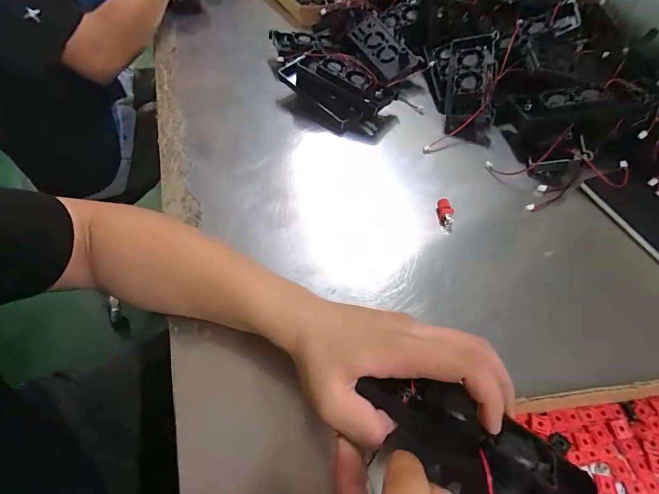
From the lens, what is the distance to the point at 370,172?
498 mm

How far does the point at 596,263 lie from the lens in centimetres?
45.9

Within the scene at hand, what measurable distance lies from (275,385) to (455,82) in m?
0.483

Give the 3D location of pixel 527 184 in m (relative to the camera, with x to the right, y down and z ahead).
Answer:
(0.256, -0.081, 0.480)

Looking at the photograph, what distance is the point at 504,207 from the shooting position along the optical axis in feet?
1.514

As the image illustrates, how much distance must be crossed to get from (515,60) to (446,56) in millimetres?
106

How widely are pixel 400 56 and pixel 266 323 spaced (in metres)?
0.523

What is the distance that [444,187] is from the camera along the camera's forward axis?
0.475 metres

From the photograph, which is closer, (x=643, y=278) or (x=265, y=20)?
(x=643, y=278)

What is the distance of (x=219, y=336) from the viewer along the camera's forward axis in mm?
364

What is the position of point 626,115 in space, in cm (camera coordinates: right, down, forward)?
(38.8, -17.3, 48.6)

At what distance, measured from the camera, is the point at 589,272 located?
46.6 centimetres

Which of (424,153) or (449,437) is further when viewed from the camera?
(424,153)

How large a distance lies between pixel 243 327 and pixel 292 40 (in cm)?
53.4

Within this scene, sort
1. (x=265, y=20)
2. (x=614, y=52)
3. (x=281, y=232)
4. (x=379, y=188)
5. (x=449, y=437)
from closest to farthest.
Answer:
(x=449, y=437)
(x=281, y=232)
(x=379, y=188)
(x=614, y=52)
(x=265, y=20)

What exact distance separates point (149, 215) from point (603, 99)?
56.9 cm

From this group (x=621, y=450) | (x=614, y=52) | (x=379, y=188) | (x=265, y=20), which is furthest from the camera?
(x=265, y=20)

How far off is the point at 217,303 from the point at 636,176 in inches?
21.22

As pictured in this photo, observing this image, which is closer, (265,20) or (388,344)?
(388,344)

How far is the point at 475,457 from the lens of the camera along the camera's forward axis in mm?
220

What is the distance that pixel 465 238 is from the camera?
490mm

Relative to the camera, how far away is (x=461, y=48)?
0.567 metres

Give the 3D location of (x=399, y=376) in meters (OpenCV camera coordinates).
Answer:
(0.045, 0.083, 0.239)
